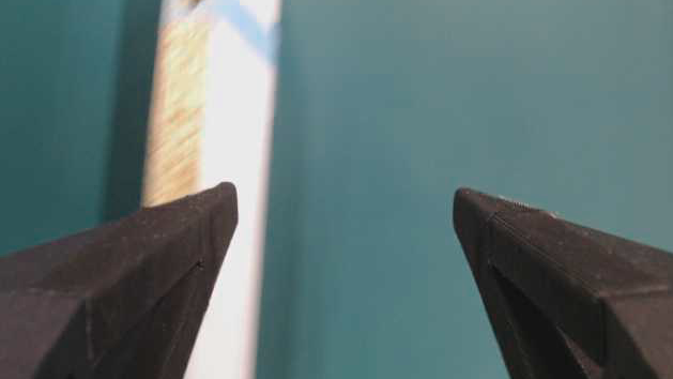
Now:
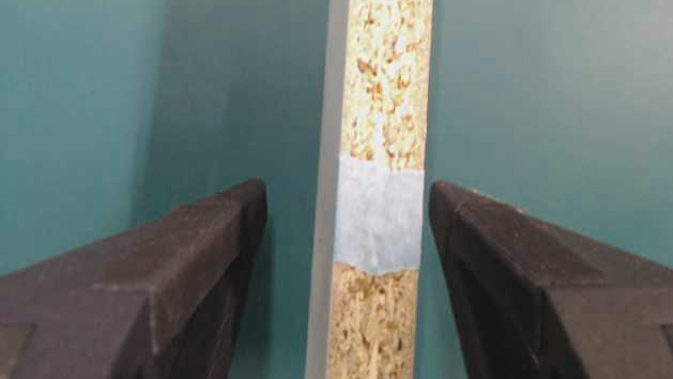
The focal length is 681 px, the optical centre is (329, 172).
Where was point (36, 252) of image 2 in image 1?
[645, 224]
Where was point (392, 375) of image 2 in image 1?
out of view
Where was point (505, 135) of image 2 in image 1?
out of view
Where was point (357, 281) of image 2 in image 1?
out of view
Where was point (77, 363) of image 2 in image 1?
on the gripper
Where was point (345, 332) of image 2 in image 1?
out of view
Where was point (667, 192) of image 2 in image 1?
out of view
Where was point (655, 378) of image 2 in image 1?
on the gripper
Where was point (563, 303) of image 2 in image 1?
on the gripper
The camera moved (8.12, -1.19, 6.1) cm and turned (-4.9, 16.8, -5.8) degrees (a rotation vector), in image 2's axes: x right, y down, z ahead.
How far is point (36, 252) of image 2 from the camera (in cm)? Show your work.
Same point in image 1: (645, 224)
Lens distortion: small
With the camera's turn undone = (645, 224) rotated by (4.9, -16.8, 5.8) degrees = (422, 183)
Shift in x = 422 - 36 = 386 px
Pixels from centre = 422 - 329 = 93 px
Depth = (focal length * move right - pixels from centre * move ahead) / shift = (681 * 8.12 - 93 * 6.1) / 386 = (5529.72 - 567.3) / 386 = 4962.42 / 386 = 12.9 cm
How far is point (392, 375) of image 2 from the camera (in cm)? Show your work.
Same point in image 1: out of view, so can't triangulate
Estimated depth ~ 8.2 cm
